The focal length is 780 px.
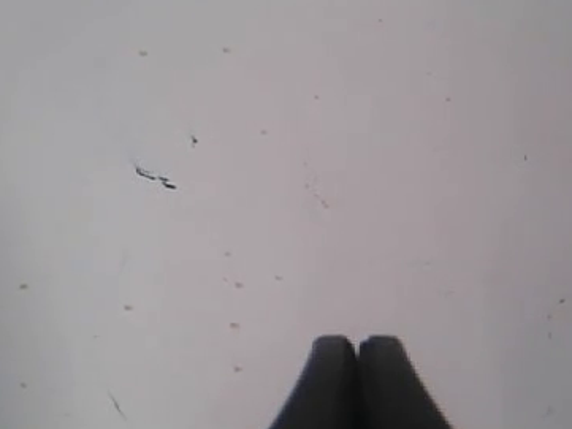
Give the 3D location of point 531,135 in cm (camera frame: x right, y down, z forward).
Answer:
(7.6, -2.5, 23.7)

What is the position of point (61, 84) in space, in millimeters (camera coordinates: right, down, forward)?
(-71, -41, 254)

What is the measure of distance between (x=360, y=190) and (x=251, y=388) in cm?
6.8

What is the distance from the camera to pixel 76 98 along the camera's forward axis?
9.95 inches

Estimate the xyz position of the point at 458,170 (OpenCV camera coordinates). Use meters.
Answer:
(0.054, -0.014, 0.238)

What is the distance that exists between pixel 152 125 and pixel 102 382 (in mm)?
80

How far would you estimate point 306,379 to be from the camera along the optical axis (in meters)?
0.10

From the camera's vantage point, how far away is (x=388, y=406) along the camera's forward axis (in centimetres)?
9.3

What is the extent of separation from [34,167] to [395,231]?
115 millimetres

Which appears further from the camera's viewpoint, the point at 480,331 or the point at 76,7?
the point at 76,7

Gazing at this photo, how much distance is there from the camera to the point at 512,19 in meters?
0.24

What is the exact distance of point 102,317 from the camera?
24.4cm

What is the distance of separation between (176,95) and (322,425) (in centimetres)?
17.6

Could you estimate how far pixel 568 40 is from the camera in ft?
0.78

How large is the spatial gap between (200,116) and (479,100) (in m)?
0.09

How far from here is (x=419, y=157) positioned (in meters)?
0.24

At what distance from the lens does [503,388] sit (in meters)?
0.23

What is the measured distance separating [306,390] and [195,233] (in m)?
0.15

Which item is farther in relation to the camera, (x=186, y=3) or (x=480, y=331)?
(x=186, y=3)

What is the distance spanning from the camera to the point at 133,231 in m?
0.25
